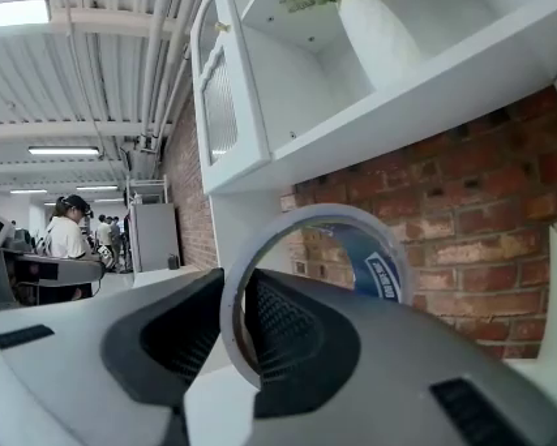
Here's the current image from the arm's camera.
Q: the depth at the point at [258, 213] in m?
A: 0.614 metres
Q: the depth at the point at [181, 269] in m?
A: 1.930 metres
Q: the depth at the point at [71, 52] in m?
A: 0.740 metres
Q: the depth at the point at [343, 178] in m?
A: 0.551 metres
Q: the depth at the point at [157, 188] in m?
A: 2.671 metres
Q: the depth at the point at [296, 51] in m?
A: 0.367 metres
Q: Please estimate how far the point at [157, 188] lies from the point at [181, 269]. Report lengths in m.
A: 1.546 metres
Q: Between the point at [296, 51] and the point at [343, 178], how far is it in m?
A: 0.360 metres
